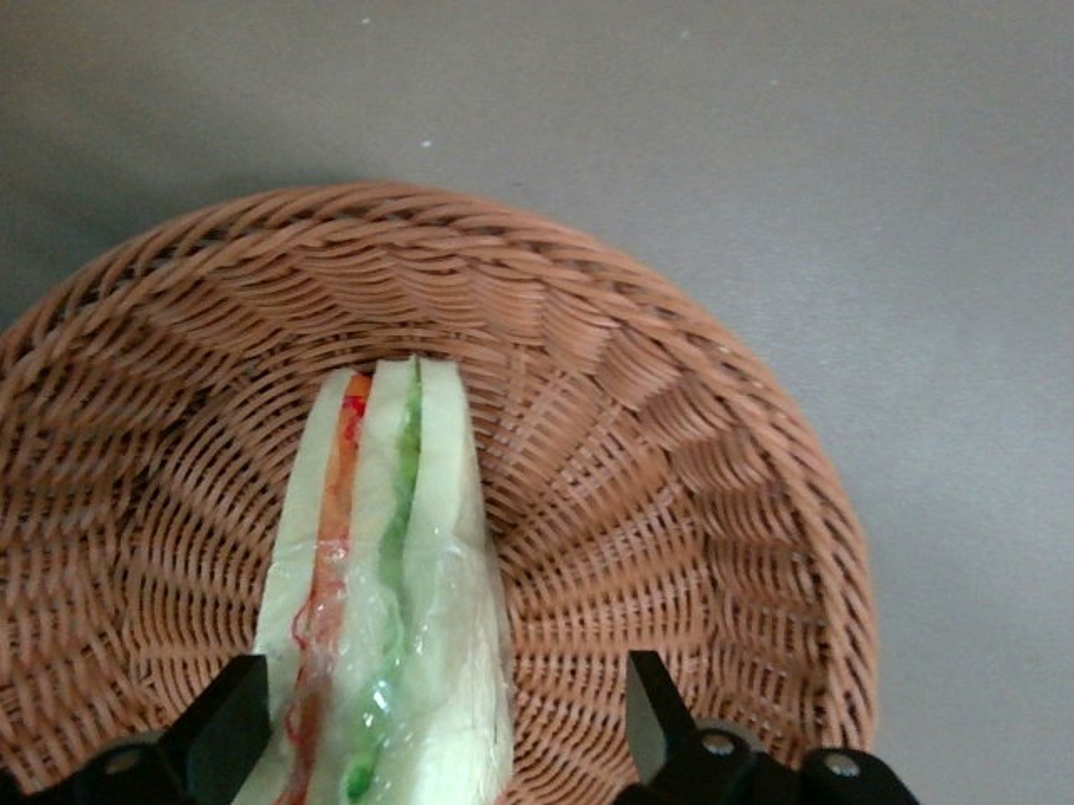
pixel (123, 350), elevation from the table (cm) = 4
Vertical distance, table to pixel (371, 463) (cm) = 6
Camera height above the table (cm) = 23
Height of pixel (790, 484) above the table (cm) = 6
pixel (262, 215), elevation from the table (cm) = 5
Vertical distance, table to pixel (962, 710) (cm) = 0
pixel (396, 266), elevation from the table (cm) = 4
